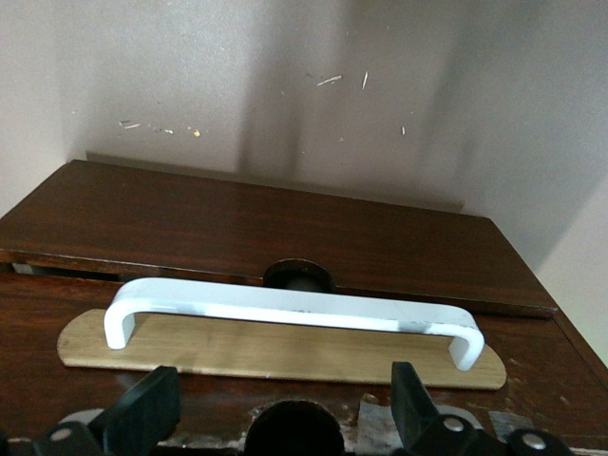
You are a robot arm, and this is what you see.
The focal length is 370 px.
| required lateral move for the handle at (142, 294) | Left. |
